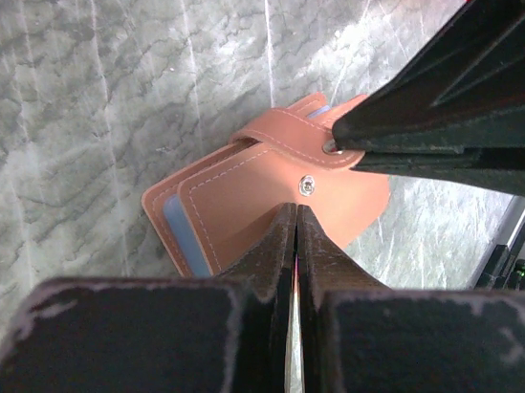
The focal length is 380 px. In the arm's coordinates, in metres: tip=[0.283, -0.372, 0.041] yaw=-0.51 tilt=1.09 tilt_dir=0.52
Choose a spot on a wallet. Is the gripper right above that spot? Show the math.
Wallet: at (210, 210)
Where the gripper would land: (255, 206)
Gap right in the picture ~ -0.039 m
Gap up in the picture ~ 0.004 m
Picture right, in the arm's axes = (cos(yaw), sin(yaw)) = (cos(-0.51), sin(-0.51)) = (0.873, -0.488)
Picture up, in the arm's axes = (-sin(yaw), cos(yaw)) = (0.488, 0.873)
Move = gap right * picture right + gap up * picture up = -0.039 * (0.873, -0.488) + 0.004 * (0.488, 0.873) = (-0.032, 0.023) m
Target = tip + move = (0.283, -0.372) + (-0.032, 0.023) = (0.251, -0.349) m
Distance to move = sqrt((-0.032)**2 + 0.023**2) = 0.039 m
Lined up (within 0.02 m)? 0.039 >= 0.02, so no
